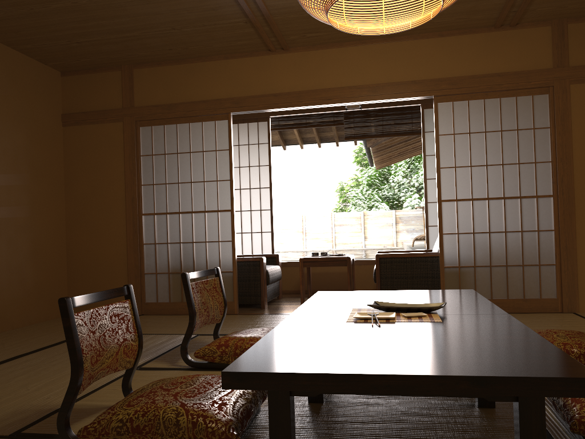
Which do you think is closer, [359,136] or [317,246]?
[359,136]

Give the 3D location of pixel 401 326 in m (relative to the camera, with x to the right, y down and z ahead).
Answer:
(0.44, 0.39, 2.05)

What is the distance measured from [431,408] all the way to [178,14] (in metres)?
3.40

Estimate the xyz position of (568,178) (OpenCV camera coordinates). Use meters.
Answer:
(2.34, -0.44, 4.30)

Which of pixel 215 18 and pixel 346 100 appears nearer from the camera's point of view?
pixel 215 18

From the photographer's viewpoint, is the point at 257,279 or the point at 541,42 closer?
the point at 541,42

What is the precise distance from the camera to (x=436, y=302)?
270 cm

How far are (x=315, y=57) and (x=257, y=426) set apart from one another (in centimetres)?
365

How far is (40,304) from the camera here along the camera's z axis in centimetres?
479

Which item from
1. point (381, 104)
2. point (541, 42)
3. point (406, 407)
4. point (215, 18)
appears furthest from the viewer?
point (381, 104)

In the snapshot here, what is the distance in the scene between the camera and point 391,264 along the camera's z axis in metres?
4.93

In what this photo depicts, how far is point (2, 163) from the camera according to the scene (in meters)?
4.39

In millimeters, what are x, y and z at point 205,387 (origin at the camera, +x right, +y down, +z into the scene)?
(-336, 608, 1954)

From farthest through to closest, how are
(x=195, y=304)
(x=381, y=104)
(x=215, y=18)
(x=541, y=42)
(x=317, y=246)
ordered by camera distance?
(x=317, y=246)
(x=381, y=104)
(x=541, y=42)
(x=215, y=18)
(x=195, y=304)

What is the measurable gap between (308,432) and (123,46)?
3.96m

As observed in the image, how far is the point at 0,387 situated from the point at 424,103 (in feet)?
17.2

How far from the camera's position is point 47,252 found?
16.1 feet

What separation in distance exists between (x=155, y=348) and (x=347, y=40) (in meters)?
3.14

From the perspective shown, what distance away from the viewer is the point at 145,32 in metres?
4.30

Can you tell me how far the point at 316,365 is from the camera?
58.1 inches

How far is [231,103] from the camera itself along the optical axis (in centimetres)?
486

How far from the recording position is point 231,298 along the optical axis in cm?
776

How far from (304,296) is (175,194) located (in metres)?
4.33
